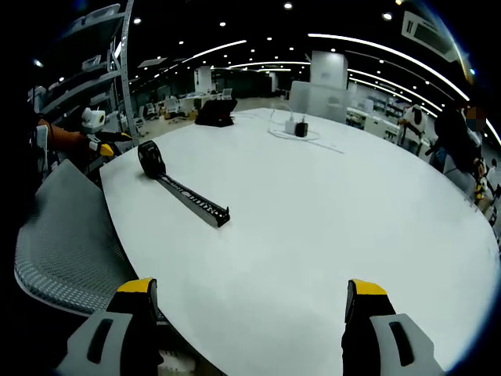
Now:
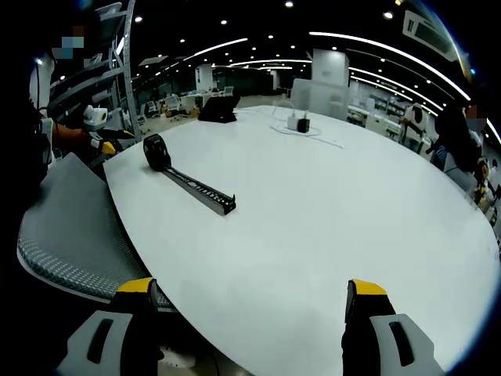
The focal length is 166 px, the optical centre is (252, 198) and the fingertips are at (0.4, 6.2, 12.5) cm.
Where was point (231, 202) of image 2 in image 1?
[224, 214]
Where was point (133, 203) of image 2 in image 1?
[128, 213]
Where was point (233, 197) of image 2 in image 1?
[227, 208]
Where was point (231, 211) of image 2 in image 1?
[225, 224]
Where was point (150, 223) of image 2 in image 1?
[144, 235]
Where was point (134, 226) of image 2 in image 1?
[128, 238]
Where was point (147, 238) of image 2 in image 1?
[141, 250]
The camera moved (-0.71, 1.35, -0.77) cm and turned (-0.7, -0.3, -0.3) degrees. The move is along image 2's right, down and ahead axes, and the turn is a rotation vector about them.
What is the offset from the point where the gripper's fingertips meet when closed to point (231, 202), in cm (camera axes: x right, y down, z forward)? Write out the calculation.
Same point in image 1: (224, 214)
Lens distortion: small
Without the rotation = (224, 214) rotated by (0.7, 0.3, 0.3) degrees = (225, 212)
Parallax in y = 212 - 202 = 10 px
Pixels from centre = 212 - 198 = 14 px
Depth = (focal length × move down - pixels from centre × move ahead) / parallax = (166 × 1.35 - 14 × (-0.77)) / 10 = (224.1 - (-10.78)) / 10 = 234.88 / 10 = 23.5 cm
Right of the camera = (x - centre x) × depth / focal length = (231 - 252) × 23.5 / 166 = -3.0 cm
Down from the camera = (y - centre y) × depth / focal length = (202 - 198) × 23.5 / 166 = 0.6 cm
From the fingertips = (right, down, depth) - fingertips = (-3.0, 0.6, 23.5) - (0.4, 6.2, 12.5) = (-3.4, -5.6, 11.0) cm
Between the fingers? no
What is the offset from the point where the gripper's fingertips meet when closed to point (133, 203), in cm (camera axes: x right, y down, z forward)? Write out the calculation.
Same point in image 1: (128, 213)
Lens distortion: too large to triangulate
Estimated depth ≈ 25.0 cm
Right of the camera ≈ -21.9 cm
Down from the camera ≈ 0.9 cm
From the fingertips = (right, down, depth) - fingertips = (-21.9, 0.9, 25.0) - (0.4, 6.2, 12.5) = (-22.3, -5.3, 12.5) cm
Between the fingers? no
